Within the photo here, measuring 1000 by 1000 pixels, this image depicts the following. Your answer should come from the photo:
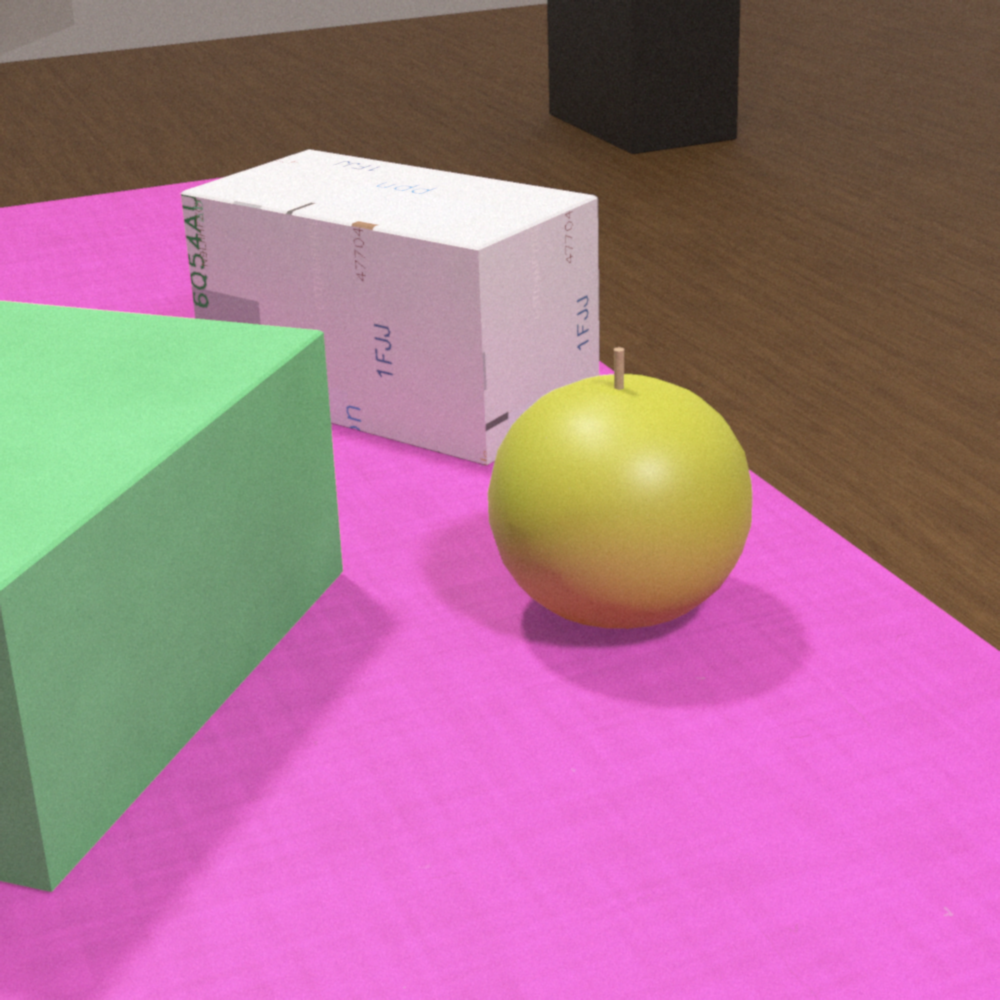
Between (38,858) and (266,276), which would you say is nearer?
(38,858)

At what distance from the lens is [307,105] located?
412.3 centimetres

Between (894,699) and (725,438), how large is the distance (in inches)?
2.95

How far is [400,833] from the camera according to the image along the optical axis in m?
0.373

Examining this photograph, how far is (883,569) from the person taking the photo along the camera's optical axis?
473 mm

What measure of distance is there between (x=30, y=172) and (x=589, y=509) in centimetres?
345.0

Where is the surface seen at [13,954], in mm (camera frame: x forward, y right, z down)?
(341, -95, 89)

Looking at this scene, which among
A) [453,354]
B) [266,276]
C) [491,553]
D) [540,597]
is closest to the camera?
[540,597]

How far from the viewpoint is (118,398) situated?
0.412m

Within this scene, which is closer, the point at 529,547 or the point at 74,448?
the point at 74,448

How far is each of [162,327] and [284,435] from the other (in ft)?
0.162

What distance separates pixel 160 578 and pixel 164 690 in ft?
0.088

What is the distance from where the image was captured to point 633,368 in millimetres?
2511

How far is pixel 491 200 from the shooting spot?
0.557 metres

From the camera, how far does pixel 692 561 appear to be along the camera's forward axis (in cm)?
41.9

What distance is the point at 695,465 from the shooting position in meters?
0.417

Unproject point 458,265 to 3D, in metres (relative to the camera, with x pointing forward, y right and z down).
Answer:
(0.519, -0.012, -0.070)

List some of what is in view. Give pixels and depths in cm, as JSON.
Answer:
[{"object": "box", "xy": [407, 288], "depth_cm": 53.4}]
